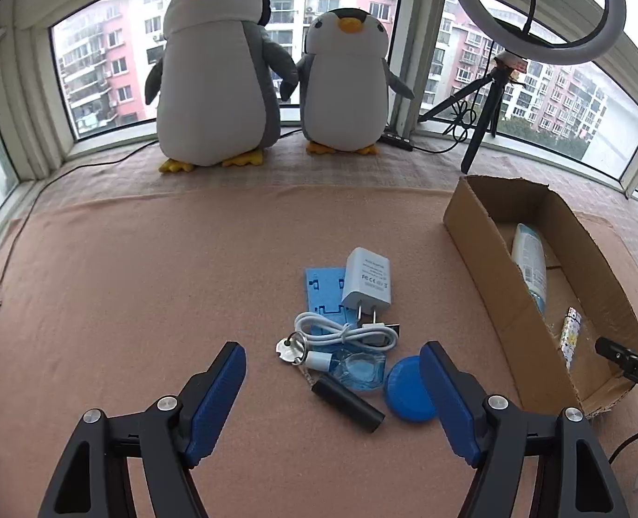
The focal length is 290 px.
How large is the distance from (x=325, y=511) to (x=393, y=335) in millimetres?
131

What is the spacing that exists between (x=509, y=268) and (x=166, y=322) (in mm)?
279

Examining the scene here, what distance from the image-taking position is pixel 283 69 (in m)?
0.301

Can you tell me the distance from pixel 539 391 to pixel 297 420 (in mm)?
180

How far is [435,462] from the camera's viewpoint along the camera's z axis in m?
0.146

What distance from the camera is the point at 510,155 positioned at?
466mm

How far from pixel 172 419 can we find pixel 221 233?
0.226 meters

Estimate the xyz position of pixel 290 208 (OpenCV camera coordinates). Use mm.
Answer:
(-30, -53, 298)

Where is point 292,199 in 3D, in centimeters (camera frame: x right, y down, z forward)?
(-2.9, -6.5, 30.8)

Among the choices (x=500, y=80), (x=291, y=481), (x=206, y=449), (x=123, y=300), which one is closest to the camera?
(x=206, y=449)

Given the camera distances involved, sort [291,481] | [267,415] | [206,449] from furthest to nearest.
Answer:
[267,415]
[291,481]
[206,449]

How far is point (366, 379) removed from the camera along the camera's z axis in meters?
0.174

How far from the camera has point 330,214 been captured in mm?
295

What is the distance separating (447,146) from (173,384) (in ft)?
1.671

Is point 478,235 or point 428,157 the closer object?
point 478,235

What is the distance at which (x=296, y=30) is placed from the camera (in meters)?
0.327

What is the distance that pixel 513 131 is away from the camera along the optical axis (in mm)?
467

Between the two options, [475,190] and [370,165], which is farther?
[370,165]

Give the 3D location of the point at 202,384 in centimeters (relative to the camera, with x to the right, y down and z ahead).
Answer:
(-3.8, 4.0, 8.1)

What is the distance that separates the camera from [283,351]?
195 millimetres

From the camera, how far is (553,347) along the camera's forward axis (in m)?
0.138

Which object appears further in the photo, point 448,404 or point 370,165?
point 370,165

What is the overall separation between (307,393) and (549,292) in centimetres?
27.4
